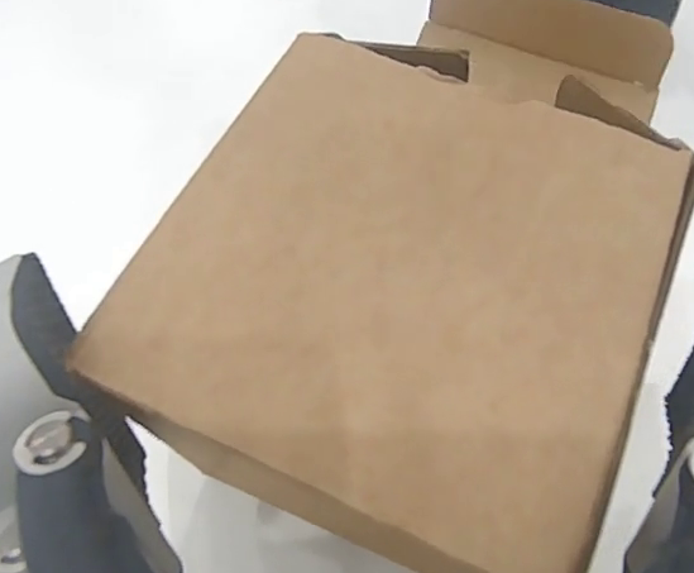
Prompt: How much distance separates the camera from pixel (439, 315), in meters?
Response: Around 0.091 m.

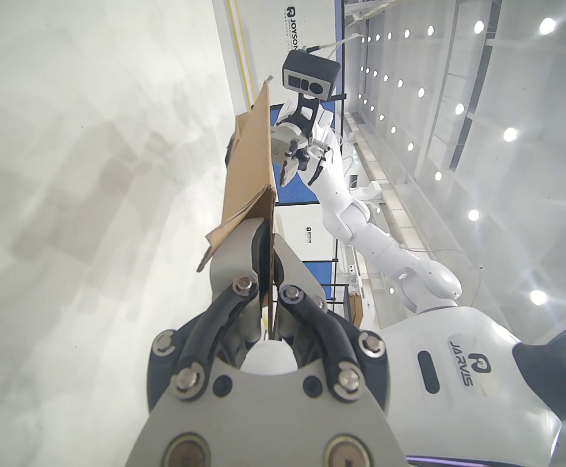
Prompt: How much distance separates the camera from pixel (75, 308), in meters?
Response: Around 0.172 m.

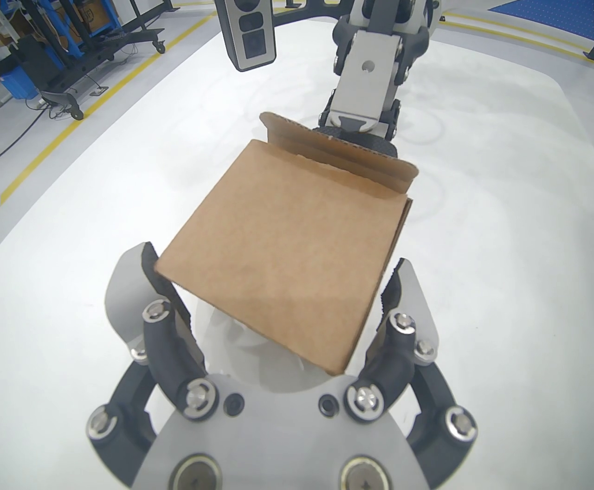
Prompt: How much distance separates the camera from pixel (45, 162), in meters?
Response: Around 1.241 m.

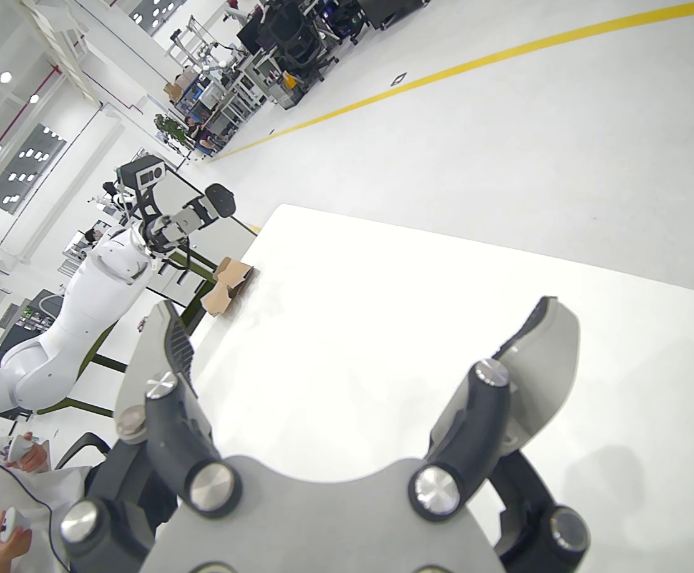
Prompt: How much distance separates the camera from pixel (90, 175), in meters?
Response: Around 4.855 m.

